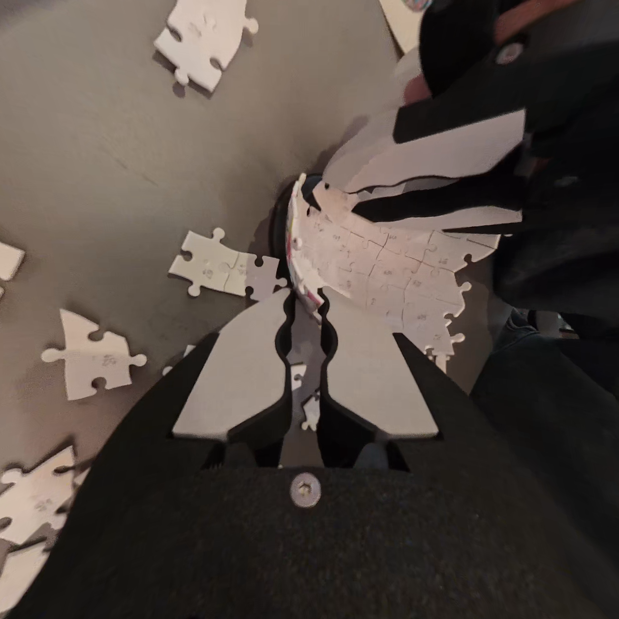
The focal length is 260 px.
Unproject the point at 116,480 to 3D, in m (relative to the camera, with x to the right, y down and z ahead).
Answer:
(-0.040, 0.035, 0.054)

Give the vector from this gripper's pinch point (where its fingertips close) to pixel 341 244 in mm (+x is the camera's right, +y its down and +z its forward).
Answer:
(23, -33, 28)

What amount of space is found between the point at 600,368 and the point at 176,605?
46.8 centimetres

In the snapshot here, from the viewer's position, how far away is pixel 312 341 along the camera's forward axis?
0.194m

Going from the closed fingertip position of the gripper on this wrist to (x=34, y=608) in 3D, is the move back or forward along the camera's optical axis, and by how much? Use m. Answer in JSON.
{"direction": "back", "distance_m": 0.104}

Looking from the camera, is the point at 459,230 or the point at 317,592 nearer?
the point at 317,592

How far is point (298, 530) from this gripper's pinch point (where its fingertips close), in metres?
0.110

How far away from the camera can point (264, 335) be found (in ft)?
0.306

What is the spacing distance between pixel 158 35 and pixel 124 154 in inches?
2.18

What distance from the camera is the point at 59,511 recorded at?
0.120 meters

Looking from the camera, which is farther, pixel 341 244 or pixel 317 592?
pixel 341 244

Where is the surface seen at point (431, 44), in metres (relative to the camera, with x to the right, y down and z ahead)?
(0.039, -0.085, 0.083)

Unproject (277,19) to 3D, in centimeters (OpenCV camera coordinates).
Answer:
(-1.8, -16.0, 14.3)

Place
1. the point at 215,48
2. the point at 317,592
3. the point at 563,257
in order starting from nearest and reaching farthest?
1. the point at 317,592
2. the point at 215,48
3. the point at 563,257

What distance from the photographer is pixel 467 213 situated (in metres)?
0.132

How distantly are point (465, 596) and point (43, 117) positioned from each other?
0.589 feet

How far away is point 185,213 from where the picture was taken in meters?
0.132

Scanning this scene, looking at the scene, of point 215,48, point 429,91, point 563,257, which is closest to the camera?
point 429,91

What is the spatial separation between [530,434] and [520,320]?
226mm

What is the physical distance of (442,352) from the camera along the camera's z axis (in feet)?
0.547

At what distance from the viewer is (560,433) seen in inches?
12.15

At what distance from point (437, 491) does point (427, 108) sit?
0.369 ft

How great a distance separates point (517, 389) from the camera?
0.358m

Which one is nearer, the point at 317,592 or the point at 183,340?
the point at 317,592

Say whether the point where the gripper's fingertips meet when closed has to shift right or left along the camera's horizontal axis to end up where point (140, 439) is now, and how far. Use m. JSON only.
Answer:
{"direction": "left", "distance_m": 0.038}

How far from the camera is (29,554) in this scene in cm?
11.5
